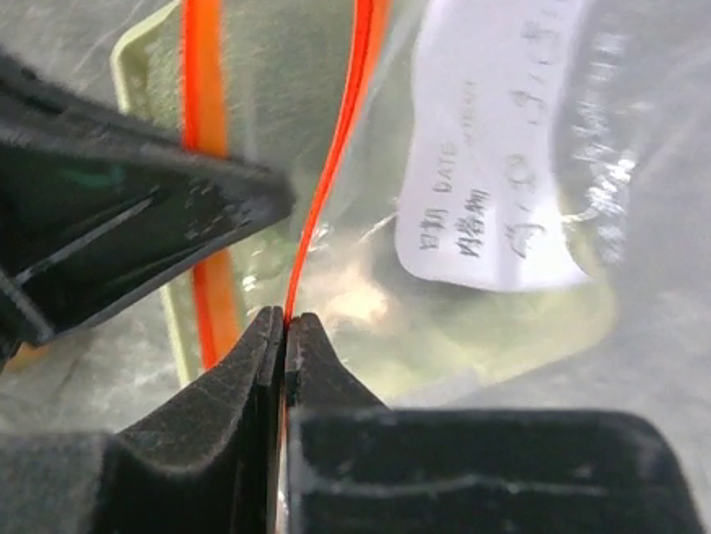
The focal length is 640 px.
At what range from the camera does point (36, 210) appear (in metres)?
0.171

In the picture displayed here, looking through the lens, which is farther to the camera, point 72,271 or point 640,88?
point 640,88

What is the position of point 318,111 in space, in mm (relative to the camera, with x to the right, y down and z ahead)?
(-21, -86, 350)

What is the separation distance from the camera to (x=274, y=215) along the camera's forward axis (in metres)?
0.189

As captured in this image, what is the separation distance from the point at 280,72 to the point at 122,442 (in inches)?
12.61

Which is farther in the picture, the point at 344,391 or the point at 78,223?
the point at 78,223

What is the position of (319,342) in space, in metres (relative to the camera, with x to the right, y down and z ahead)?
(-0.007, 0.014, 0.117)

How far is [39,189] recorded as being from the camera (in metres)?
0.168

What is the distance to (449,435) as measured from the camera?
0.034 metres

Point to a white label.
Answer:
(514,105)

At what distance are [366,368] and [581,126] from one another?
18.7 cm

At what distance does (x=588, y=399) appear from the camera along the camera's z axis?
34.1cm

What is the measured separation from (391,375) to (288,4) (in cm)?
21.0

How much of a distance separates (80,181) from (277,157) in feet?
0.608

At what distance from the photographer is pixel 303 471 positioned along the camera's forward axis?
0.033m

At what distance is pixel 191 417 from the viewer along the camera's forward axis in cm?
8.2

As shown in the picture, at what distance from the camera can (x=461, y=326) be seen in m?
0.348
